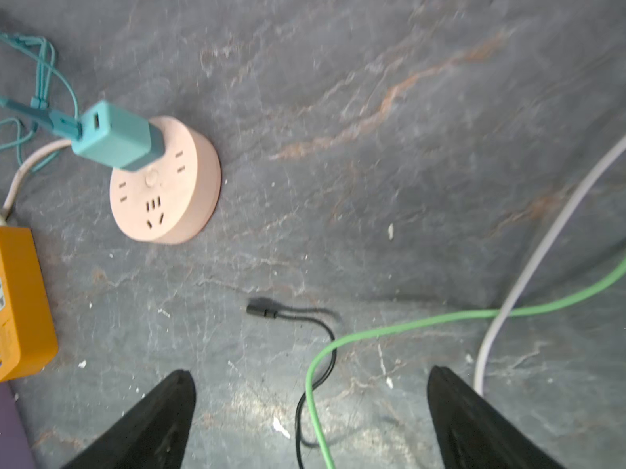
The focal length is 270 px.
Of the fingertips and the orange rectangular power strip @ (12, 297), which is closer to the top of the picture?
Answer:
The orange rectangular power strip @ (12, 297)
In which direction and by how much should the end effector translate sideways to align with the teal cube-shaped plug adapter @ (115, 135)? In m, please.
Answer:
0.133 m to the left
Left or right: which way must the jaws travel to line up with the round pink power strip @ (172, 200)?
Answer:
Left
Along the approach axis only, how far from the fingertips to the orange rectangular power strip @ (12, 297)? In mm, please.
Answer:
About 157 mm
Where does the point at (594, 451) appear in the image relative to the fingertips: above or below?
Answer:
Below
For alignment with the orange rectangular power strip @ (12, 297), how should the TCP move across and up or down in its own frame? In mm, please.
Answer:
305 mm to the left, 95 mm down
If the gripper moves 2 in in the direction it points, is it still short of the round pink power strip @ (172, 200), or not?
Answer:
Yep
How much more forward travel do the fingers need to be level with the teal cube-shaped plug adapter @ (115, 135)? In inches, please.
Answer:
About 5.3 in
